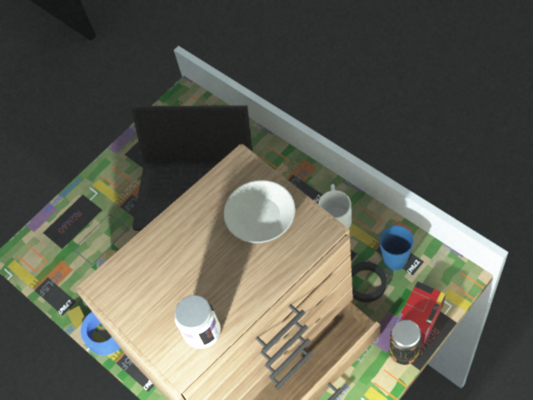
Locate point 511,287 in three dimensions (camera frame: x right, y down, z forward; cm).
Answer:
(90.1, 32.0, 294.7)

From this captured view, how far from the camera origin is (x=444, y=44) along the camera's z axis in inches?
139.76

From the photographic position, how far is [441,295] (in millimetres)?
1913

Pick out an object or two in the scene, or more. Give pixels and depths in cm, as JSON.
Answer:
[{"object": "box", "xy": [423, 307], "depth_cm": 190.3}]

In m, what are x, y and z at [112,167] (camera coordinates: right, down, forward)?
(-0.441, -0.094, 2.290)

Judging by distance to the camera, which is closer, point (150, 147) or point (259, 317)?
point (259, 317)

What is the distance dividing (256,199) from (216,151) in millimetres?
543

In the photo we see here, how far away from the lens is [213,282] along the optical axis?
1.613 metres

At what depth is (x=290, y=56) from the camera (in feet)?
11.860

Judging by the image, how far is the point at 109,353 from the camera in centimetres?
199.9

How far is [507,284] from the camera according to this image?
2.954m

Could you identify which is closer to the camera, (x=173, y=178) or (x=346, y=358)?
(x=346, y=358)

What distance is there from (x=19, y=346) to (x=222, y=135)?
1406 millimetres

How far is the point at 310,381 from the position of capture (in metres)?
1.901

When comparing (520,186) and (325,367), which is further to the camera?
(520,186)

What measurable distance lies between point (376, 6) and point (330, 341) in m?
2.182

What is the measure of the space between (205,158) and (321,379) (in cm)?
72.3

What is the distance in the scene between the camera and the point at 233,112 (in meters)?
2.115
